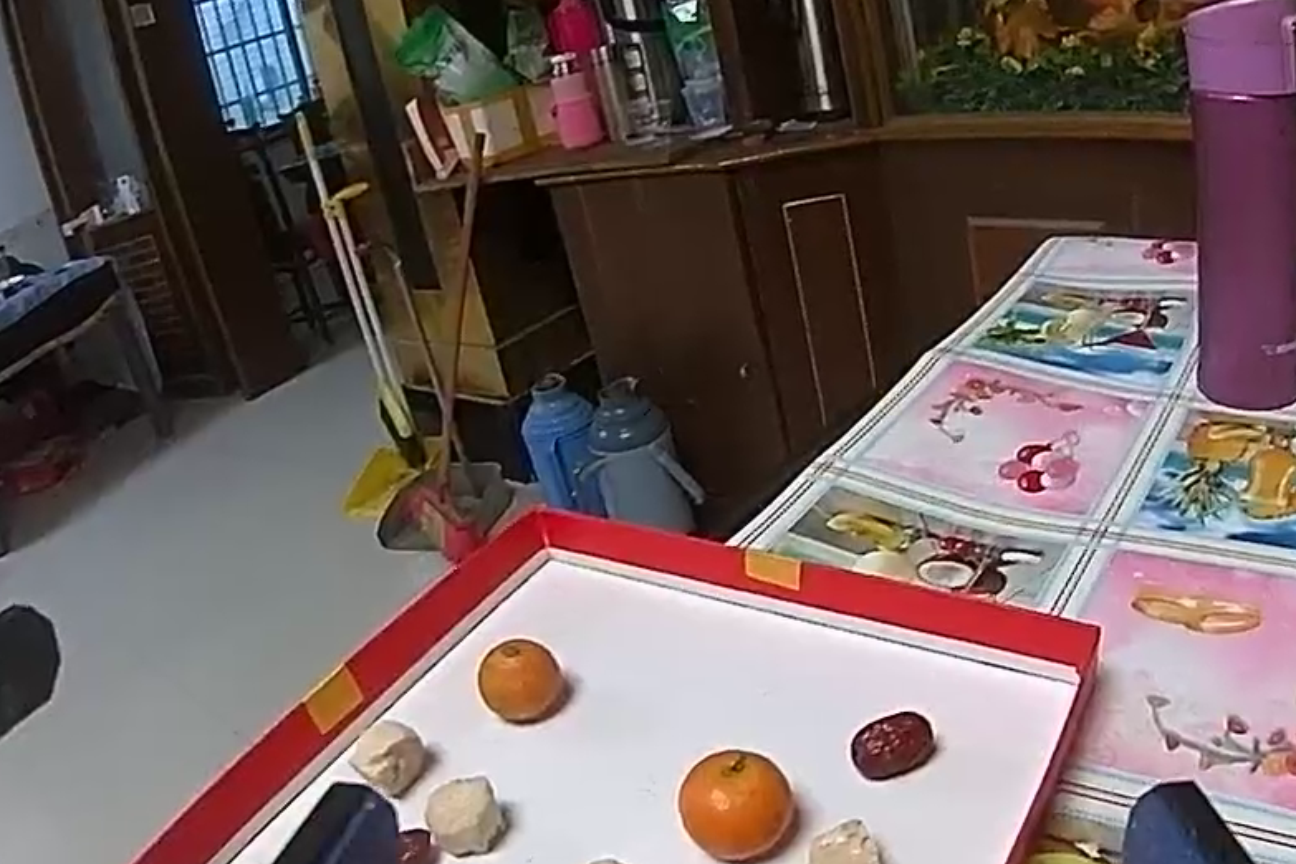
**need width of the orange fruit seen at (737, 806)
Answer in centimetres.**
Close to 3.6 centimeters.

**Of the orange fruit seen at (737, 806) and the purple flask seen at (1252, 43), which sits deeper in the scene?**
The purple flask is deeper.

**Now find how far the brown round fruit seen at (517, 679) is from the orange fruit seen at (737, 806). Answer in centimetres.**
Approximately 11.4 centimeters.

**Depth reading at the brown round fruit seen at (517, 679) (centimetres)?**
That's 37.4 centimeters.

